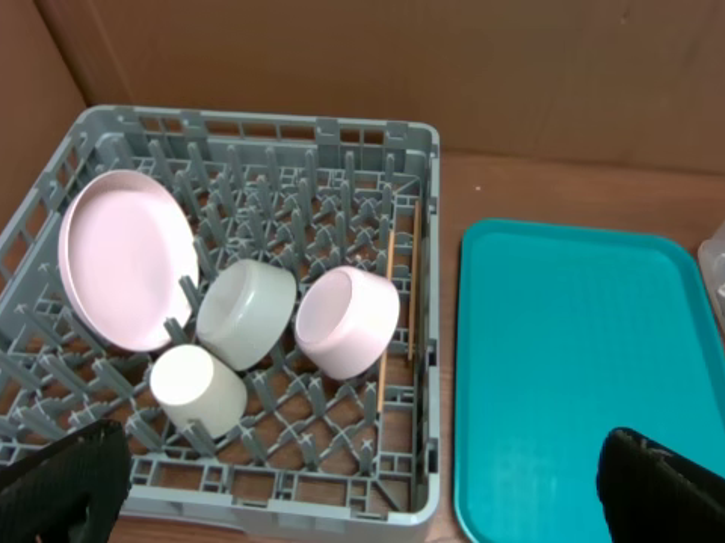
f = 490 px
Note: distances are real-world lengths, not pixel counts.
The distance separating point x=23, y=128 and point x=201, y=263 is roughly 374 millimetres.
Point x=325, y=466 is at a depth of 489 millimetres.
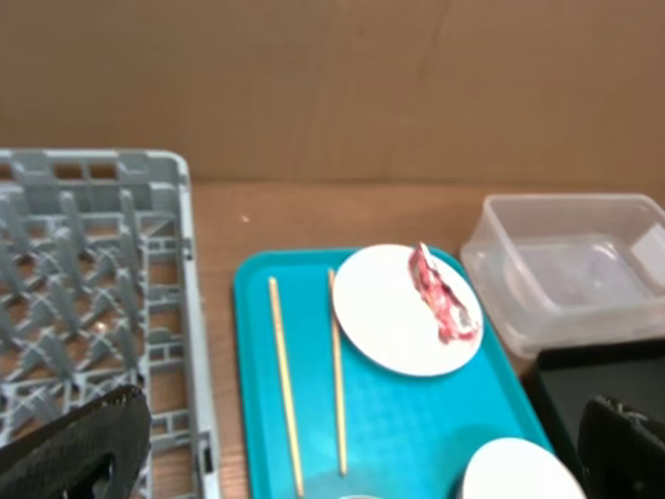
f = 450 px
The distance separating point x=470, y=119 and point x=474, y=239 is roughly 192 millimetres.
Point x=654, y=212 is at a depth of 643 millimetres.
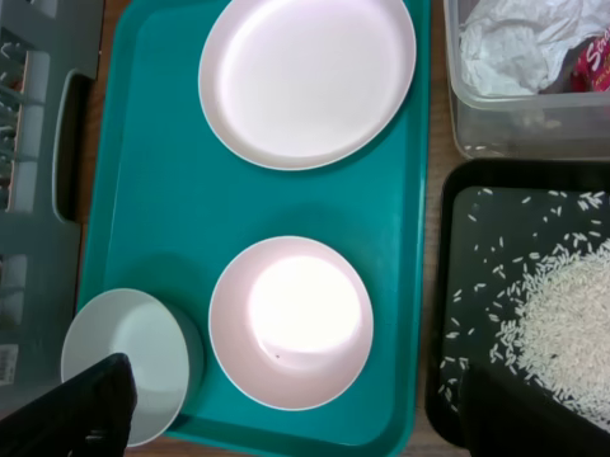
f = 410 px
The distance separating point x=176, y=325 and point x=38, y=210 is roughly 172 millimetres.
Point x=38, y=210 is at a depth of 364 millimetres.
